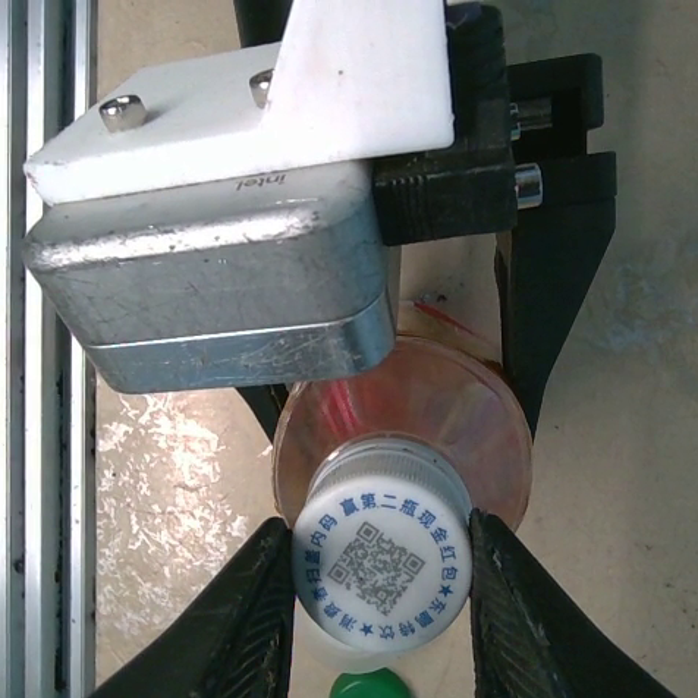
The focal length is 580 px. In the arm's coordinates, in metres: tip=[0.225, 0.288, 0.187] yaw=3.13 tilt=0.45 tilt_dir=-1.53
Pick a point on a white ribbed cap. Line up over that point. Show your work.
White ribbed cap: at (380, 528)
Spot straight below the gripper: (381, 544)
Error right in the image ≈ 0.000 m
Error up in the image ≈ 0.004 m
Image right, in the arm's axes = (cos(yaw), sin(yaw)) = (cos(3.13), sin(3.13)) = (-1.000, 0.012)
Image up, in the arm's axes = (-sin(yaw), cos(yaw)) = (-0.012, -1.000)
Move = error right · image right + error up · image up = 0.000 · (-1.000, 0.012) + 0.004 · (-0.012, -1.000) = (0.000, -0.004) m
Target = tip + move = (0.225, 0.288) + (0.000, -0.004) = (0.225, 0.284) m
Distance to move = √(0.000² + (-0.004)²) = 0.004 m
Lined up before moving (within 0.02 m)? 0.004 < 0.02, so yes
